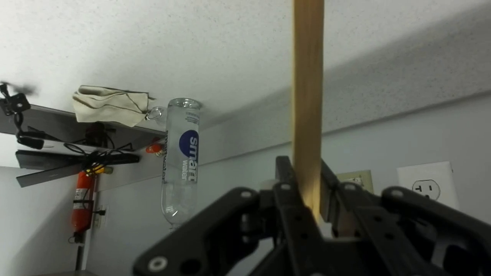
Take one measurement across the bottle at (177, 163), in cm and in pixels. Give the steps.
True size ≈ 6.9 cm
Opposite edges: (163, 163), (197, 165)
Size in the image = sqrt((197 - 163)^2 + (165 - 163)^2) = 34 px
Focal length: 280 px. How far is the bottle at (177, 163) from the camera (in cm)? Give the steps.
Distance = focal length * true size / size in the image = 280 * 6.9 / 34 = 56.8 cm
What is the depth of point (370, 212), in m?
0.10
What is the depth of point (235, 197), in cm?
11.7
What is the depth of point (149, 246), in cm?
98.4
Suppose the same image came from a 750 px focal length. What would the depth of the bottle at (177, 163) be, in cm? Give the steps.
Distance = focal length * true size / size in the image = 750 * 6.9 / 34 = 152.2 cm
